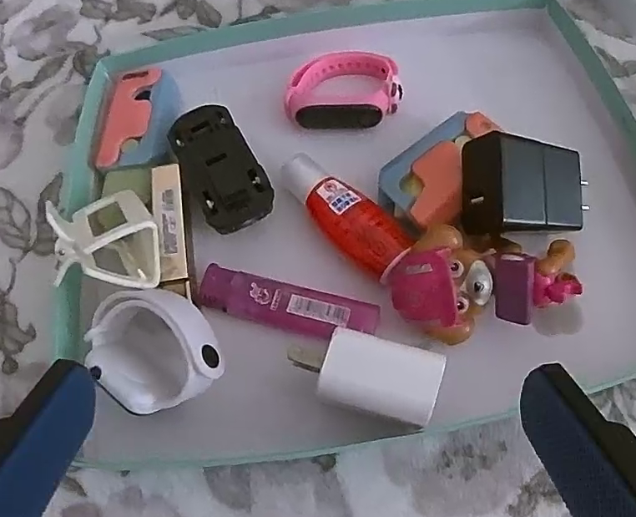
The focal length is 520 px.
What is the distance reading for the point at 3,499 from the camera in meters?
0.07

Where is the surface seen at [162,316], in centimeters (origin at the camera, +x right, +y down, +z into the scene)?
(-6.1, 2.4, 19.4)

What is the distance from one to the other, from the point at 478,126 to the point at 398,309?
103 millimetres

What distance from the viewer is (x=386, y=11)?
11.09 inches

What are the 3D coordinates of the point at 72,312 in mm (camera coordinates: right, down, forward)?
(-115, 27, 221)

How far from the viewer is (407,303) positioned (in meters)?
0.20

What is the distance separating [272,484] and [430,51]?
256 mm

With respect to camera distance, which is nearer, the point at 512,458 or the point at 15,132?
the point at 512,458

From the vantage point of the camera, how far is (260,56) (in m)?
0.30

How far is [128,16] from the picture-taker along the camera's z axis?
0.34 m

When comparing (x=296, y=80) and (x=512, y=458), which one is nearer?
(x=512, y=458)

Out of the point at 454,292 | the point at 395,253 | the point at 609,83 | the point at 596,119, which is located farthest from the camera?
the point at 596,119

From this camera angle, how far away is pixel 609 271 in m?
0.23

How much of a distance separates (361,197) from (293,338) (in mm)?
72

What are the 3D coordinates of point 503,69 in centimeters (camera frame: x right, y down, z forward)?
(11.5, -11.3, 28.4)

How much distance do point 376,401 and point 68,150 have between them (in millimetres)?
241

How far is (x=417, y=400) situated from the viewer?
174 mm

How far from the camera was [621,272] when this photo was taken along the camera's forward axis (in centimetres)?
22.5

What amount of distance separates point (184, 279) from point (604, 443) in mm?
184

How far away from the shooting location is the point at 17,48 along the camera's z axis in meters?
0.34

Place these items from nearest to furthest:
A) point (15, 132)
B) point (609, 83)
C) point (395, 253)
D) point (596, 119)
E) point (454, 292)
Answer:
point (454, 292) → point (395, 253) → point (609, 83) → point (596, 119) → point (15, 132)

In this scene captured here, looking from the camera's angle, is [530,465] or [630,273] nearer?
[530,465]

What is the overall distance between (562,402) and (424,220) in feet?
0.47
